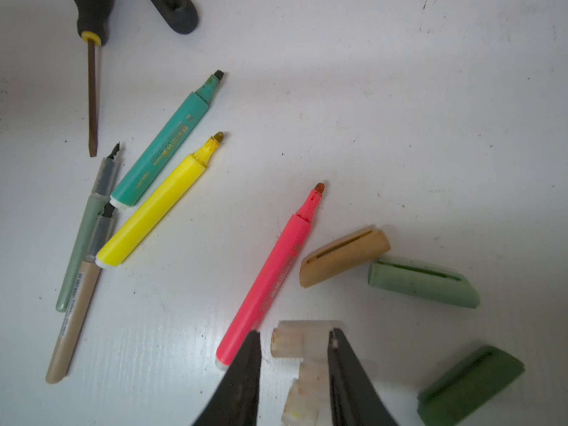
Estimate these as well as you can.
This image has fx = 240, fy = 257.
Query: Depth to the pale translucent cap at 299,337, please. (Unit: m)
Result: about 0.146 m
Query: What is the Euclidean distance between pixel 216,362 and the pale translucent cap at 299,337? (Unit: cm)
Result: about 5.7 cm
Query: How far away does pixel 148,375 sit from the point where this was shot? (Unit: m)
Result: about 0.166 m
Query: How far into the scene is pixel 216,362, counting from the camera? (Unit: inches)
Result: about 6.2 in
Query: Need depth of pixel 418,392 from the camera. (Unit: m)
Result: about 0.132 m
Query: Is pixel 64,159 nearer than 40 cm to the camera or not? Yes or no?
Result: yes
